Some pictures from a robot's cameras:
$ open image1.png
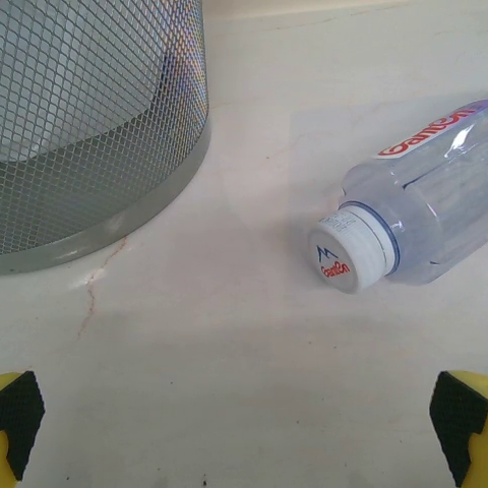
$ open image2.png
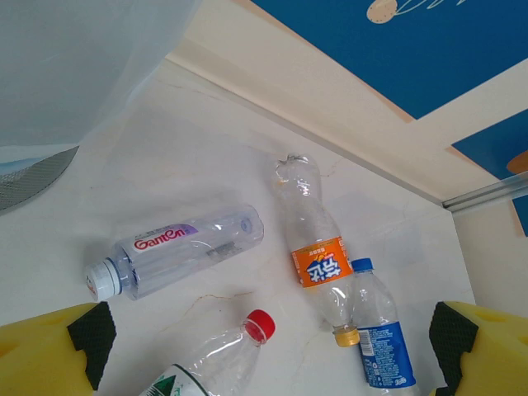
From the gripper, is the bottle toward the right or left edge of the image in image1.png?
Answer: Right.
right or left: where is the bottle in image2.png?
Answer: Left.
